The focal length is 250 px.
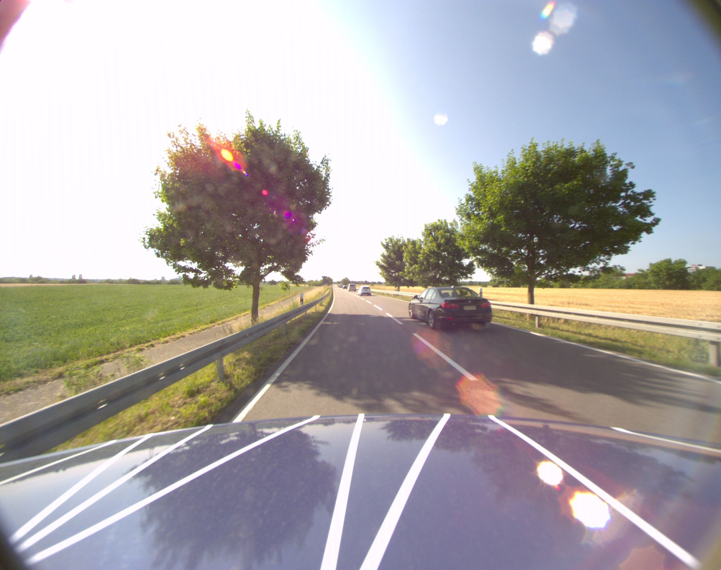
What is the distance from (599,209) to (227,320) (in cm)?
2405

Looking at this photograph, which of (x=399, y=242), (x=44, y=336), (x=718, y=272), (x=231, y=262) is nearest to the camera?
(x=231, y=262)

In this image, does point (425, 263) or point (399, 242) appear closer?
point (425, 263)

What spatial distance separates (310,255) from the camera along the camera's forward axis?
48.6 feet

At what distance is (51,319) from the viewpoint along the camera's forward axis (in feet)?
59.7

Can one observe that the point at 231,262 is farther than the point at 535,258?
No

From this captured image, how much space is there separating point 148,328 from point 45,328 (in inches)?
258

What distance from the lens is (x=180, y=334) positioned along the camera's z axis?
1554 centimetres

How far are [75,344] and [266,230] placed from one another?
35.2 ft

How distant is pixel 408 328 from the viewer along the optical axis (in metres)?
9.55

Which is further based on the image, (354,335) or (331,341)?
(354,335)

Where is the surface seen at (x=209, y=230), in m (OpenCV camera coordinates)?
(-5.47, -2.03, 9.07)

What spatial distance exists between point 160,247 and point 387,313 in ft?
37.5

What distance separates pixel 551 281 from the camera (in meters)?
12.0

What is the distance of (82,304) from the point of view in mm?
27991

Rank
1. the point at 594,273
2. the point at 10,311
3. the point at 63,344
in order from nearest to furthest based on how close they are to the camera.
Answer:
the point at 594,273, the point at 63,344, the point at 10,311

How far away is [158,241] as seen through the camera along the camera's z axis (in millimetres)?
11330

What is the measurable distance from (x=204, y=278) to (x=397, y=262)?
28065 millimetres

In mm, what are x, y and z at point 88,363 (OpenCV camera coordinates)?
(-10514, 2893, 9726)

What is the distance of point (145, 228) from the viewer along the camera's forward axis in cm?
1174

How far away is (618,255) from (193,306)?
35.8 m

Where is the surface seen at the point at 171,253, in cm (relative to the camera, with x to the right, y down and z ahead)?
(-803, -146, 1068)

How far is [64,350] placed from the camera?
10764 millimetres
